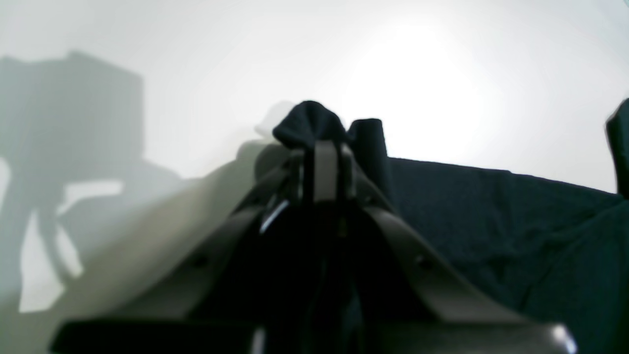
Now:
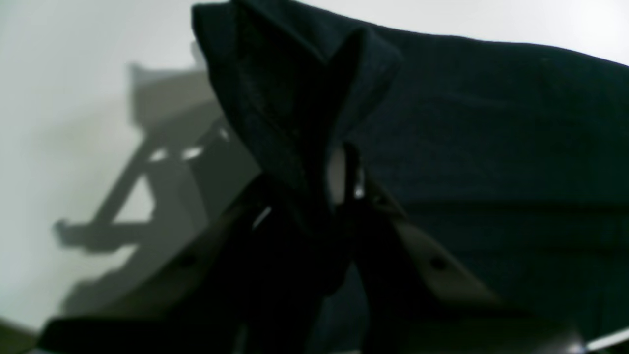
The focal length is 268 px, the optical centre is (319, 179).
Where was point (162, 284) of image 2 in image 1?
on the gripper
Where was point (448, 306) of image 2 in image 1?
on the gripper
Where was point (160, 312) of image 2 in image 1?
on the gripper
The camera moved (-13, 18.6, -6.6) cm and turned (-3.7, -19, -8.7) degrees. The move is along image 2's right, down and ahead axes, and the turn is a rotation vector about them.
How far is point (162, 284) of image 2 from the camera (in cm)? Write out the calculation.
In image 1: it moves with the camera, so can't triangulate
Estimated depth ≈ 5.6 cm
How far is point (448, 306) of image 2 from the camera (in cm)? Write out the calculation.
In image 1: it moves with the camera, so can't triangulate
Estimated depth ≈ 5.2 cm
